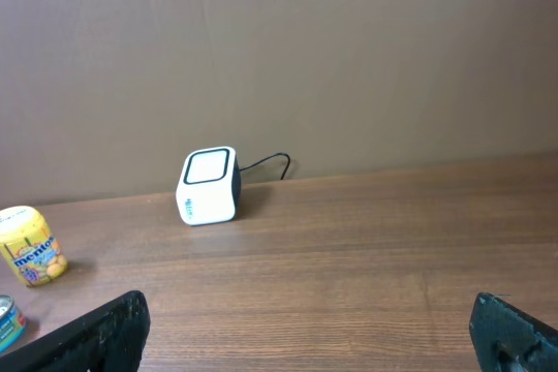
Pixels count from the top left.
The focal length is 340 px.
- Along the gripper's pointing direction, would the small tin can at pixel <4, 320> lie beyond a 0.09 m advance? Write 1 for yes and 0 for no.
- 1
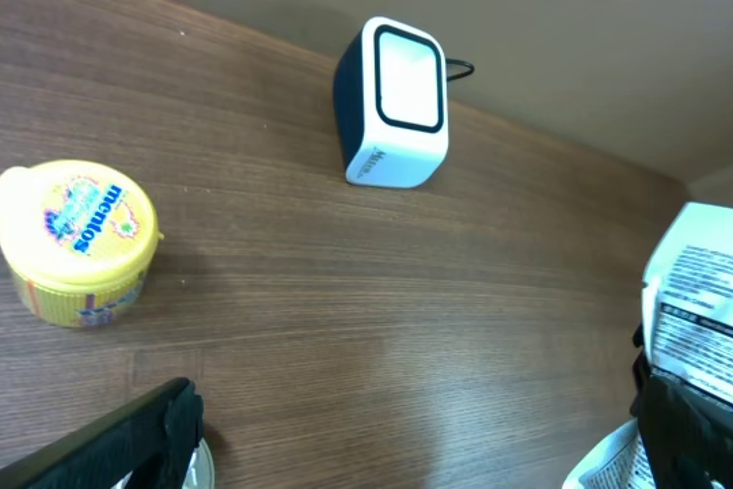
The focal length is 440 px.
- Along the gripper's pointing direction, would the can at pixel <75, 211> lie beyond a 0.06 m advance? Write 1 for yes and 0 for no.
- 1
